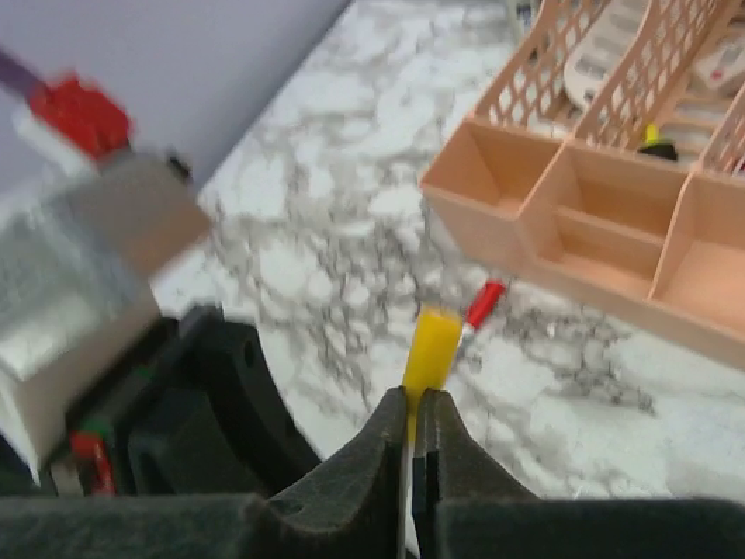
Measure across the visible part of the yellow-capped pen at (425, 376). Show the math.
Actual size: about 1.1 cm
Edge pixels: (405, 371), (445, 381)
Size in the image = sqrt((445 - 405)^2 + (381 - 371)^2) = 41 px
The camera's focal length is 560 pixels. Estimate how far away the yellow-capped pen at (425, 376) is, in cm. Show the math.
Depth = focal length * actual size / size in the image = 560 * 1.1 / 41 = 15.0 cm
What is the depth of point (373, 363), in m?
0.435
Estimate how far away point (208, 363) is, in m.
0.166
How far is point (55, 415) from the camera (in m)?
0.132
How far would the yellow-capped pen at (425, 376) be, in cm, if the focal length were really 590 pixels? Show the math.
Depth = focal length * actual size / size in the image = 590 * 1.1 / 41 = 15.8 cm
